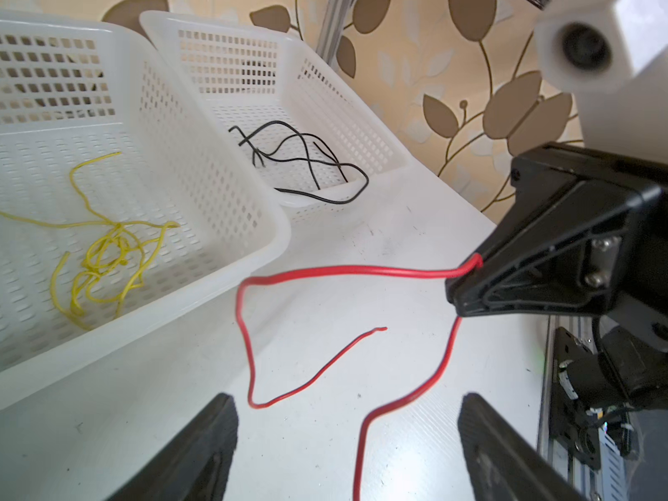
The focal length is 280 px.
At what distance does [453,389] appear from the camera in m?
0.346

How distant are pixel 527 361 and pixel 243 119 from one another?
0.587 meters

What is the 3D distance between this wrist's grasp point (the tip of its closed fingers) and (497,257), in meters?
0.092

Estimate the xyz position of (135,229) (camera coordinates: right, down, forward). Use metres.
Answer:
(-0.217, -0.022, 0.321)

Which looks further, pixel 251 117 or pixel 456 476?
pixel 251 117

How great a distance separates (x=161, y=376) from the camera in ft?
0.848

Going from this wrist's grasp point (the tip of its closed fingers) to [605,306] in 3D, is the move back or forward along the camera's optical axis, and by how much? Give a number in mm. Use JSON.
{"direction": "forward", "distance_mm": 37}

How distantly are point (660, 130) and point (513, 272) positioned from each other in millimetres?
74

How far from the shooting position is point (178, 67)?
1.088 feet

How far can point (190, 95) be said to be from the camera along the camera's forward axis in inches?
12.28

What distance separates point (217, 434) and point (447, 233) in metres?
0.513

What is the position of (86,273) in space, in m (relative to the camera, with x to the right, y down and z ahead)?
(-0.230, 0.020, 0.275)

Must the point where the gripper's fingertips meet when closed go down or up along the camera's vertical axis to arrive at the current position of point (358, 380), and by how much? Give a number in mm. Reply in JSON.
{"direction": "down", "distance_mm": 86}

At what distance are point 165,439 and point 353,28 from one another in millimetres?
782

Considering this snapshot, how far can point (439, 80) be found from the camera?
1.969 ft

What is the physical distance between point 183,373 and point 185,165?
0.711ft

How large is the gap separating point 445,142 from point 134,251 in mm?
637

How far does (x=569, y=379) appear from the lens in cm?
38.8

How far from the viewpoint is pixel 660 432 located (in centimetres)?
41.0

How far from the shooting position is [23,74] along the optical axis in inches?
12.50

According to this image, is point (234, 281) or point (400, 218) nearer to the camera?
point (234, 281)

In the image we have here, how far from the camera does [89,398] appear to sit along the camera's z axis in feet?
0.773

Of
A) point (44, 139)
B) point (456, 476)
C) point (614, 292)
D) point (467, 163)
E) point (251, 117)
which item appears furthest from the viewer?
point (467, 163)

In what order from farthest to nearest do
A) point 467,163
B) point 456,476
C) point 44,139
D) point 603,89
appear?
point 467,163
point 44,139
point 456,476
point 603,89

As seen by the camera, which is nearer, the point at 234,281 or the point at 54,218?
the point at 234,281

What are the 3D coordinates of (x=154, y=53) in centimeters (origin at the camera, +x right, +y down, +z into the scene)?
(-20.6, -21.3, 33.6)

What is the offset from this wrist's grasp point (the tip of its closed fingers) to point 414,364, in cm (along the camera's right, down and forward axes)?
(9.8, 8.4, 25.3)
